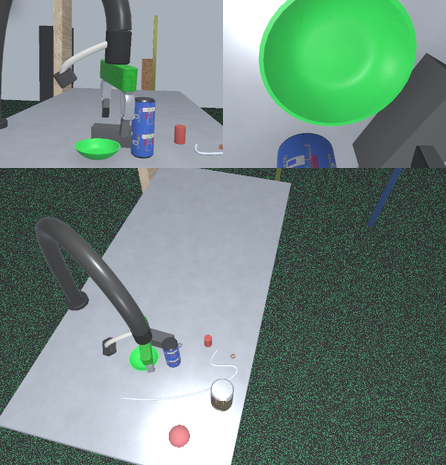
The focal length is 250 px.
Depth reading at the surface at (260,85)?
Approx. 19.3 cm.
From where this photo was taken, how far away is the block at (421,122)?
Approx. 17.5 cm.
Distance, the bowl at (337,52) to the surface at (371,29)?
Approx. 2.9 cm.
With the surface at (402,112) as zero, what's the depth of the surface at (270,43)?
Approx. -3.8 cm.
